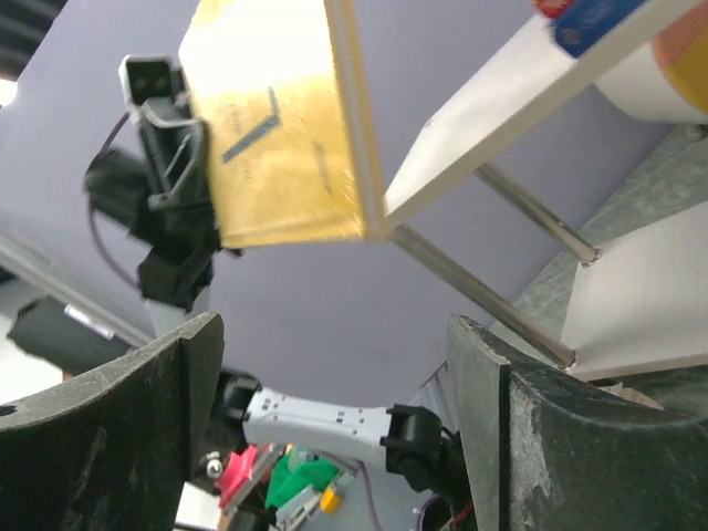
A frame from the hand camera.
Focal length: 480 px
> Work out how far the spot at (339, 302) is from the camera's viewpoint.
89.9 centimeters
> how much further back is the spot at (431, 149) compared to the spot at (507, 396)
38.2 centimeters
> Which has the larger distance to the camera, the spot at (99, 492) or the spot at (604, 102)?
the spot at (604, 102)
